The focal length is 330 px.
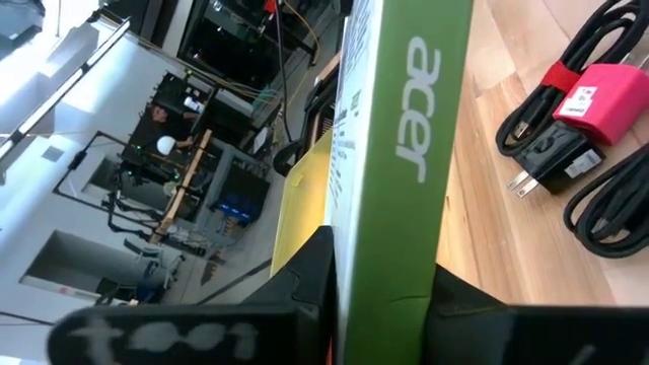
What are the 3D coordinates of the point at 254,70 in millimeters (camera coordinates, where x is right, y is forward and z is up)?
(-1061, 4784, 1685)

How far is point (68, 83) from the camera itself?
353.0 centimetres

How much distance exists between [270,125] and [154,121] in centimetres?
144.3

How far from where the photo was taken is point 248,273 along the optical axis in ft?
10.05

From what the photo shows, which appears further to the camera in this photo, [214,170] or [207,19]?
[207,19]

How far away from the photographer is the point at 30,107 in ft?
11.01

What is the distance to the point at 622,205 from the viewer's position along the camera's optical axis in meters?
0.17

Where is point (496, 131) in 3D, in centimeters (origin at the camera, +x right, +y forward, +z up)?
(15.5, 29.9, 5.0)

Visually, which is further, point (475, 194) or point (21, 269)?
point (21, 269)

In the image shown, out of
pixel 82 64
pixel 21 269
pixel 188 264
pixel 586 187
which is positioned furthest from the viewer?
pixel 188 264

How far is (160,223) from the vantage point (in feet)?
10.85

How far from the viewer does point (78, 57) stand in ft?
12.23

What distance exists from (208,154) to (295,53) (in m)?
2.49

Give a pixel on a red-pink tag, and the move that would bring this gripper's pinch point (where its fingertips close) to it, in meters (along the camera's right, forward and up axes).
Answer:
(597,101), offset (0.156, 0.090, 0.071)

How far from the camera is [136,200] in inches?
136.69

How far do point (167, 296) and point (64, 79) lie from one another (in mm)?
3212

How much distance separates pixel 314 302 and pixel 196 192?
370.0cm

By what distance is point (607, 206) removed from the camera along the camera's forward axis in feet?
0.59
